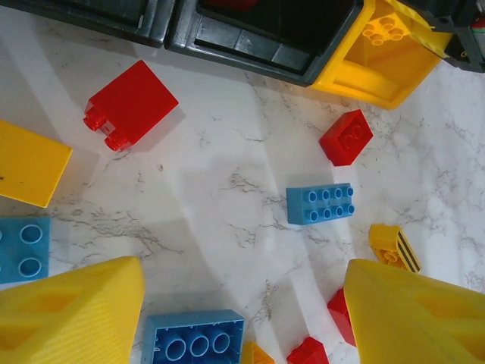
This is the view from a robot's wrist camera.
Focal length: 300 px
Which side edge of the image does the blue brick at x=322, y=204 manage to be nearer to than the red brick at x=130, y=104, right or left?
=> Right.
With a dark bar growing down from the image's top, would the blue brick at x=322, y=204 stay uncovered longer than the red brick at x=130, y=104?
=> Yes.
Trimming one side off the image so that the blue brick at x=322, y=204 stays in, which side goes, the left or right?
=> Left.
